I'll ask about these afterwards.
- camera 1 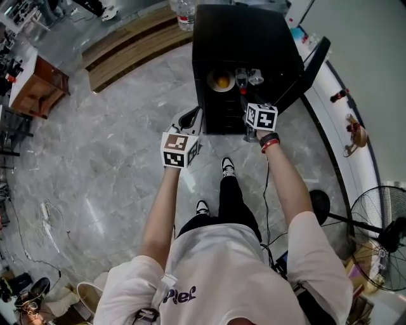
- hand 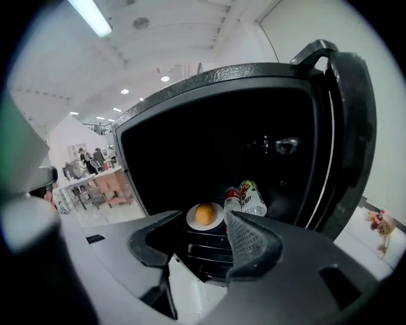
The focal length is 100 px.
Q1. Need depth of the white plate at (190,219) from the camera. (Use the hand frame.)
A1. 36.7 cm, roughly.

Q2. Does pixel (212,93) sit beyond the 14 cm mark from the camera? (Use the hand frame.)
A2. no

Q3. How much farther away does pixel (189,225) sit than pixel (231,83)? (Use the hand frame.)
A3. About 25.7 cm further away.

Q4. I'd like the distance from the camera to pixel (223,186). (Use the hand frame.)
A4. It's roughly 49.6 cm from the lens.

